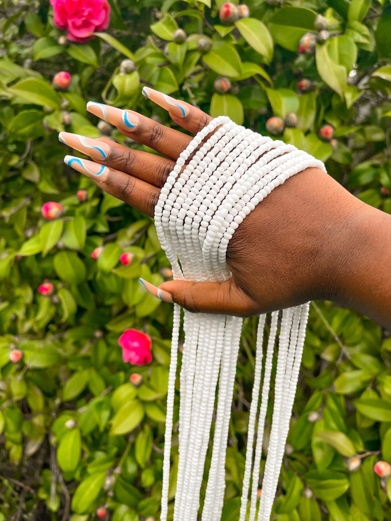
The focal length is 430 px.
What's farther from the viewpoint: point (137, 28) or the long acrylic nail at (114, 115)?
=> point (137, 28)
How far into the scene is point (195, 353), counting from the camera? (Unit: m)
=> about 0.281 metres
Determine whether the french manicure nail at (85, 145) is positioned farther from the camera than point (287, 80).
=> no
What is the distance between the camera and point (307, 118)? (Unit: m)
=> about 0.315 metres
